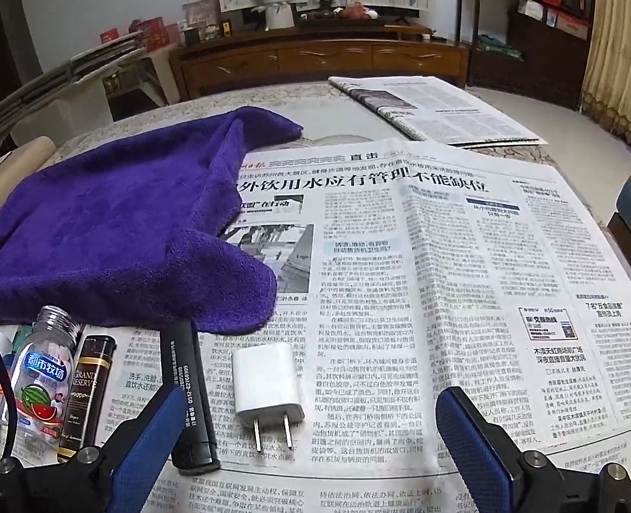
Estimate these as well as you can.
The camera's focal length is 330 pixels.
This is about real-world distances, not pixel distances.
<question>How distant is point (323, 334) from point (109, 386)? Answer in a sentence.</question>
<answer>It comes to 12.5 centimeters.</answer>
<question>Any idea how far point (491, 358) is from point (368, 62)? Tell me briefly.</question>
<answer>203.5 centimeters or so.</answer>
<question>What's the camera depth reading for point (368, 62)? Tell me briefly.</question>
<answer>About 173.6 centimeters.</answer>
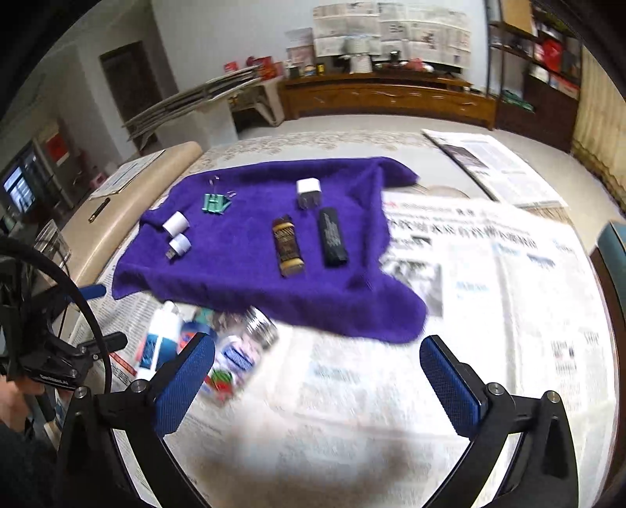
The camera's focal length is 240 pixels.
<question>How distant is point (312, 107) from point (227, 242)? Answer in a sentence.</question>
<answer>It comes to 196.9 centimeters.</answer>
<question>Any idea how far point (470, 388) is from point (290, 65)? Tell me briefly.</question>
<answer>238.0 centimeters or so.</answer>
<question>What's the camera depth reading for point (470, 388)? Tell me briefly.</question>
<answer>About 6.3 centimeters.</answer>
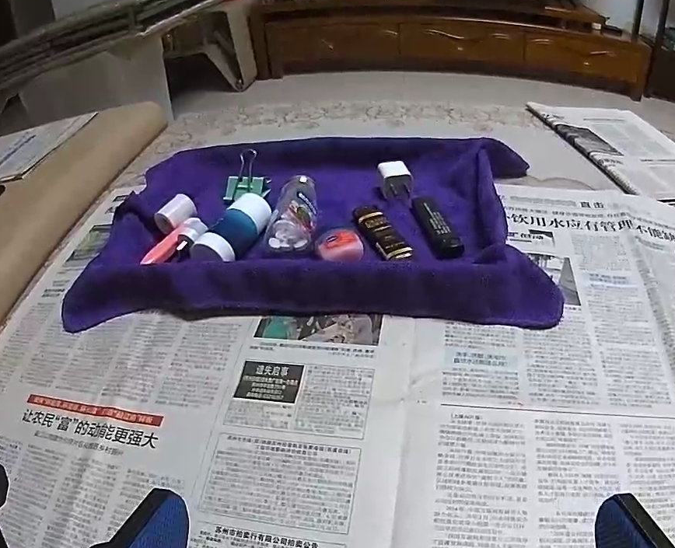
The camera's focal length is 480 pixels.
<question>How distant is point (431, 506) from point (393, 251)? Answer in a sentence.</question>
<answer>It comes to 20.0 centimeters.</answer>
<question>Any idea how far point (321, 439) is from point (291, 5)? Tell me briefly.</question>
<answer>218.3 centimeters or so.</answer>
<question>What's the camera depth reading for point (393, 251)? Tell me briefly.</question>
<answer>About 37.1 centimeters.</answer>
